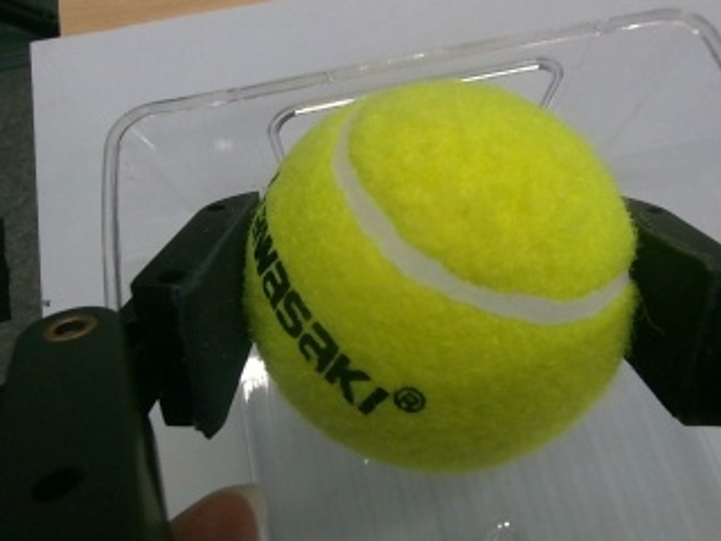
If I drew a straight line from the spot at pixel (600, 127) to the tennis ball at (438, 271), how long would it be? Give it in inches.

6.6 in

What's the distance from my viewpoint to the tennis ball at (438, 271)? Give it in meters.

0.069 m

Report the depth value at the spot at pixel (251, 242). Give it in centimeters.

9.3 cm

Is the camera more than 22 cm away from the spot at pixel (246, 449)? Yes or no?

no

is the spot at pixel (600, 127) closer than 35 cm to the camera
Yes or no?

yes

